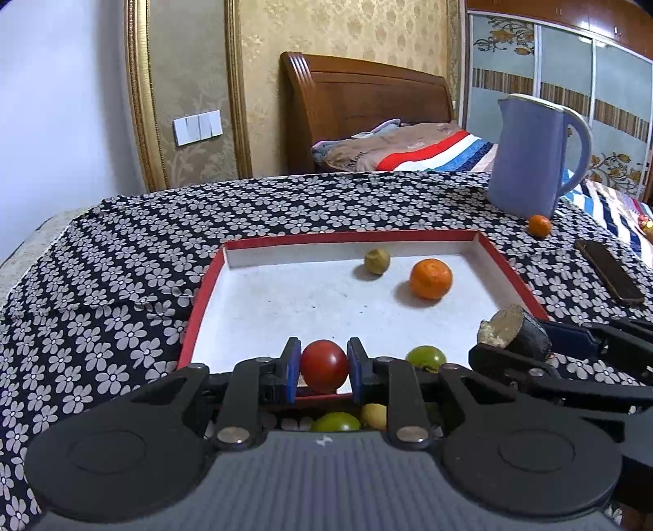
> Suppose the red-edged tray @ (200, 311) moved straight down the image without any sideways drift. Would it end up in the left half of the frame?
yes
> To make the green fruit @ (425, 356)'s bounding box enclose the red tomato @ (323, 364) as well, do you extend it on the left or right side?
left
